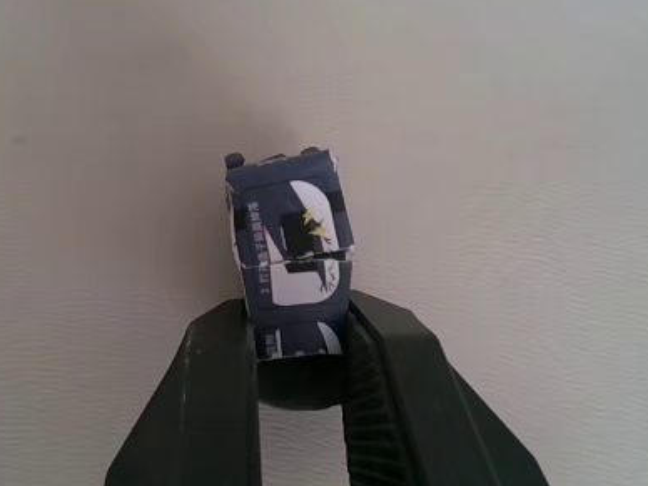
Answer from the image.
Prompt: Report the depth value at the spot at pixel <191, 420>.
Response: Around 0.065 m.

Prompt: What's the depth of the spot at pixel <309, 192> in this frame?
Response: Around 0.088 m.

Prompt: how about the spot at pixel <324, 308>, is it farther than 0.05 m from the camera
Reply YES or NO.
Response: YES.

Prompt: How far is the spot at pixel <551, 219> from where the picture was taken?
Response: Around 0.127 m.

